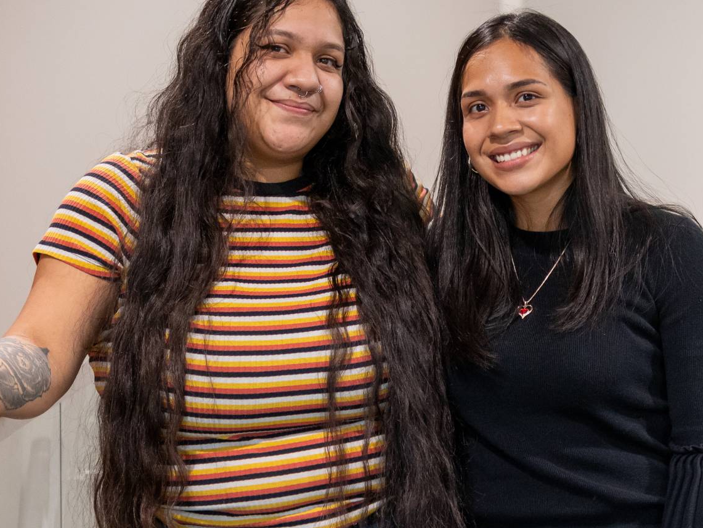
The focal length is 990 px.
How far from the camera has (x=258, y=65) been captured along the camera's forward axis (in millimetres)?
1573

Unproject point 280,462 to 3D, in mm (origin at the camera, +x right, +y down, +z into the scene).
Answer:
(-102, 288, 1455)

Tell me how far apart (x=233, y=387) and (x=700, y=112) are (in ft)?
3.84

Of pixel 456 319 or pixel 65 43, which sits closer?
pixel 456 319

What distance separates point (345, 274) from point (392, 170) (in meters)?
0.27

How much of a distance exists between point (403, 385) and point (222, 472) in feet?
0.96

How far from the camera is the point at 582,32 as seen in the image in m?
2.36

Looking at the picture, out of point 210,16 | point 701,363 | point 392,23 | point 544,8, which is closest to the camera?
point 701,363

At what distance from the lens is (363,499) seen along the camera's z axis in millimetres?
1510

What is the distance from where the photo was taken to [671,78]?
212 cm

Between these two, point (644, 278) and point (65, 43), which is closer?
point (644, 278)

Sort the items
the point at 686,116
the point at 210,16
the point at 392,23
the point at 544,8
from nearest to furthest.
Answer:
the point at 210,16, the point at 686,116, the point at 544,8, the point at 392,23

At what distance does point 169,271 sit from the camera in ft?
4.92

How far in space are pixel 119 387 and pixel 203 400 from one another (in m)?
0.13

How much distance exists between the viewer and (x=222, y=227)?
1.56 metres

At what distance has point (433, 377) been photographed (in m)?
1.55

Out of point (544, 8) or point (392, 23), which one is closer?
point (544, 8)

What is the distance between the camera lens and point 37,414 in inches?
57.2

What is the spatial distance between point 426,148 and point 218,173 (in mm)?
1755

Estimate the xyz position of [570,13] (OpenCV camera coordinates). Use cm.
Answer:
(53, -61, 239)

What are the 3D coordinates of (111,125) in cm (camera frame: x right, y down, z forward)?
(-80, -46, 334)

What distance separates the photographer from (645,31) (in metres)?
2.16

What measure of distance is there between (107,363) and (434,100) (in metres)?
1.94
